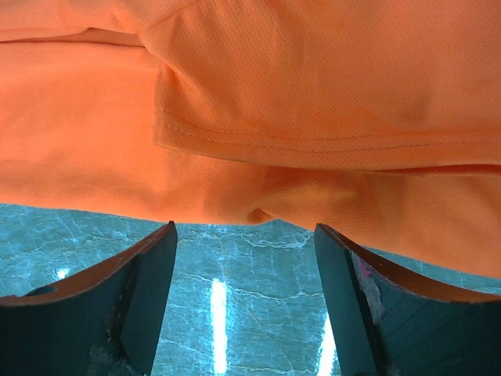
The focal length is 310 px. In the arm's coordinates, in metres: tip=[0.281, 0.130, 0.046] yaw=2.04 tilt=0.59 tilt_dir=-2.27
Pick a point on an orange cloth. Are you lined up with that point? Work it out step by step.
Orange cloth: at (347, 115)
Where the gripper would land: (254, 216)
Gap right in the image ≈ 0.043 m
Gap up in the image ≈ 0.056 m
Image right, in the arm's axes = (cos(yaw), sin(yaw)) = (cos(2.04), sin(2.04)) = (-0.452, 0.892)
Image up, in the arm's axes = (-sin(yaw), cos(yaw)) = (-0.892, -0.452)
Move = gap right * image right + gap up * image up = 0.043 * (-0.452, 0.892) + 0.056 * (-0.892, -0.452) = (-0.069, 0.013) m
New position = tip + move = (0.281, 0.130) + (-0.069, 0.013) = (0.212, 0.143) m
Distance to move = sqrt((-0.069)^2 + 0.013^2) = 0.070 m
Lined up (within 0.02 m)? 0.070 >= 0.02, so no
